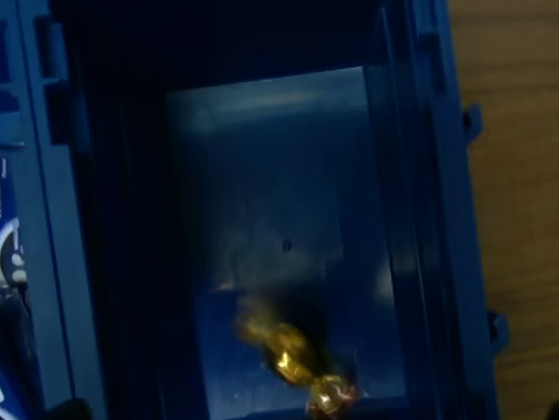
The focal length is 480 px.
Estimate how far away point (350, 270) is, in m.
0.194
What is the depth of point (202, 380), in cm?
19.0
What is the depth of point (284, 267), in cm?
19.3
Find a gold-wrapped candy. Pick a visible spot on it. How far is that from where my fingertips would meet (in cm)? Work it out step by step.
Where the fingertips would meet: pixel (323, 401), depth ≈ 9.9 cm
Gold-wrapped candy: pixel (300, 361), depth ≈ 18.0 cm
Ahead = object depth - fingertip depth = 18.0 - 9.9 = 8.1 cm
Right of the fingertips ≈ -0.8 cm
Down from the fingertips ≈ 1.0 cm
Distance = sqrt(ahead^2 + right^2 + down^2) = sqrt(8.1^2 + (-0.8)^2 + 1.0^2) = 8.2 cm
